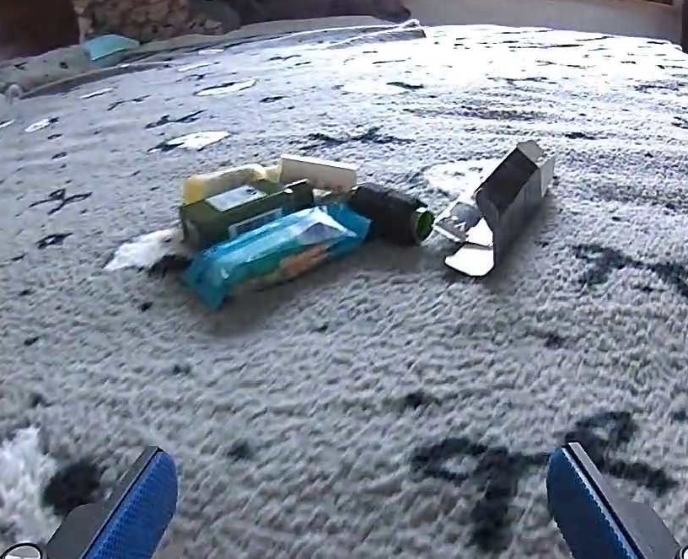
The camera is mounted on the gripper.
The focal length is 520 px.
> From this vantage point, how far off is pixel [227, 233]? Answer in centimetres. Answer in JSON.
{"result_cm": 28.7}
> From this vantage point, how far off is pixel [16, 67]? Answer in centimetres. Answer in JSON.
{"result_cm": 108.3}
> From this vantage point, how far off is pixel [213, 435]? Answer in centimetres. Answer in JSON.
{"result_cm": 17.7}
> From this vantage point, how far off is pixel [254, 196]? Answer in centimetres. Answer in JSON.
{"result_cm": 30.2}
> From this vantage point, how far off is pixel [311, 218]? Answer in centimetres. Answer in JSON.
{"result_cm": 28.1}
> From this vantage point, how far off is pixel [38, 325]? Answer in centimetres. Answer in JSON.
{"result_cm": 25.6}
